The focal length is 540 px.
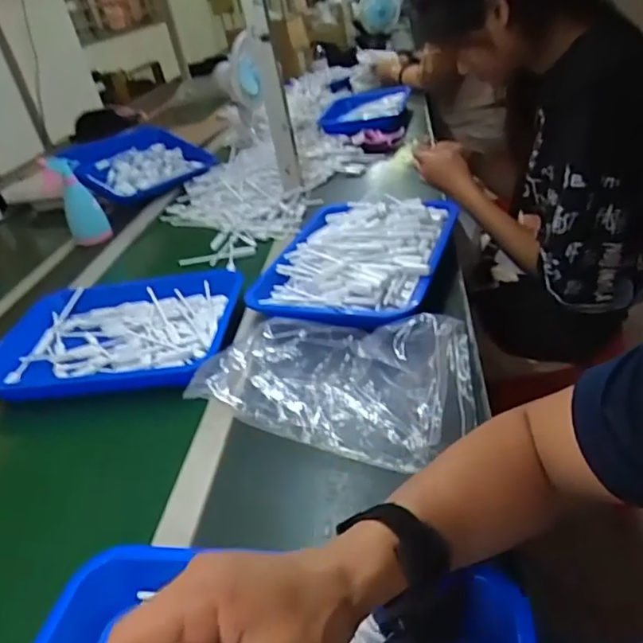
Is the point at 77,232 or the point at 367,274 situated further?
the point at 77,232

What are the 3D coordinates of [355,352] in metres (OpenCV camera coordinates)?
(0.044, 0.040, 0.712)

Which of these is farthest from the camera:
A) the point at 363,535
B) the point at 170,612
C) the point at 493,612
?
the point at 493,612

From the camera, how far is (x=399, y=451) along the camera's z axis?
1.827 feet

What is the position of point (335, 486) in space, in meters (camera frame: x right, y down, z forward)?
(0.014, 0.166, 0.547)

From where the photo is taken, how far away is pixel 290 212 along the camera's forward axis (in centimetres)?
115.1

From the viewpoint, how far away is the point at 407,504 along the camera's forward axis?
0.361 m

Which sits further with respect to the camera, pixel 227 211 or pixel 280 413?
pixel 227 211

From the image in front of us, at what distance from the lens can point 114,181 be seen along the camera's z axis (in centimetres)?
139.1

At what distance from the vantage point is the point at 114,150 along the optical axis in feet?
4.782

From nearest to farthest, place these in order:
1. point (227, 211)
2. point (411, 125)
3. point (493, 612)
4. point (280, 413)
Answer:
point (493, 612)
point (280, 413)
point (227, 211)
point (411, 125)

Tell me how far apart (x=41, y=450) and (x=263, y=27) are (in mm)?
815

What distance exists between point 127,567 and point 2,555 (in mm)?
344

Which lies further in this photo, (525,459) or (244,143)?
(244,143)

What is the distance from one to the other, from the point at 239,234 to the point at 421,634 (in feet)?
2.868

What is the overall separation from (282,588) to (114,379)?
0.508 m

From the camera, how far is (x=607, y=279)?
0.873 meters

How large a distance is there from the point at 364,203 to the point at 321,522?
2.035 ft

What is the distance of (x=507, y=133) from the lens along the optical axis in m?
1.063

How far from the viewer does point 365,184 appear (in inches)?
52.06

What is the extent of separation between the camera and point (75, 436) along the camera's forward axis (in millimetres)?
751

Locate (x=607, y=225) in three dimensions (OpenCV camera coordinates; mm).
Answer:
(436, -146, 829)

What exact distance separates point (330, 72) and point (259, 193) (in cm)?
127.7
